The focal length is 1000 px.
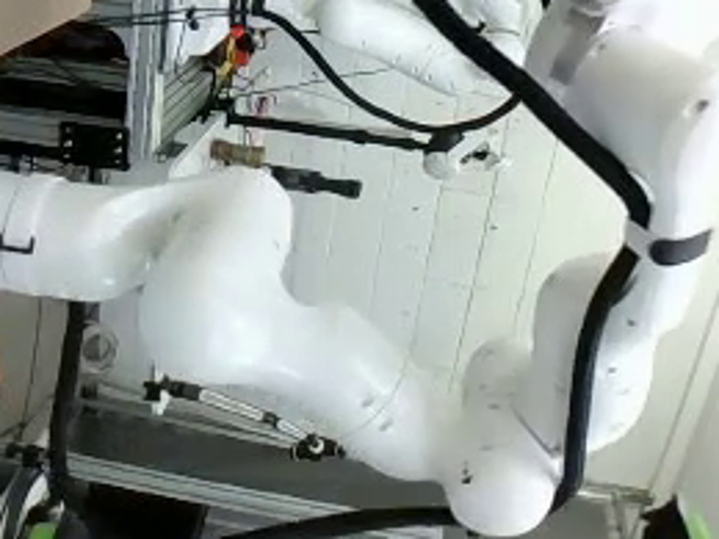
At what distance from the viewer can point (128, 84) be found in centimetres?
197.2

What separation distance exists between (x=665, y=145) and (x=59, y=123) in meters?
1.584

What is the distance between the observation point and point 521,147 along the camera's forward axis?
3.678 metres

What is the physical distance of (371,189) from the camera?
3800 millimetres

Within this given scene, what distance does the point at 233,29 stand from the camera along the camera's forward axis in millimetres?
2209

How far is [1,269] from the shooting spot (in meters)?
0.875

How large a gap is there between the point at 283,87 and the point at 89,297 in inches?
87.20

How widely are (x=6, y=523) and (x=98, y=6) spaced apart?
3.839 feet

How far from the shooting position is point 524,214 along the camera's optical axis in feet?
12.364

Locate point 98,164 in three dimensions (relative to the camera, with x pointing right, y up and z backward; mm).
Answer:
(-542, 220, -2027)

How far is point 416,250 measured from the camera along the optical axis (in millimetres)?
3867

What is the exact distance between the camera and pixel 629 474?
13.494 feet

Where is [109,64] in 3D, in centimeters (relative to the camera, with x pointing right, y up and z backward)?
(-56.4, 46.6, -219.0)

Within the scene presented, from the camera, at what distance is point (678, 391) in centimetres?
395.7

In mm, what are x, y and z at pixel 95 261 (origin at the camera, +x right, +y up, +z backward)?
(-234, 8, -867)
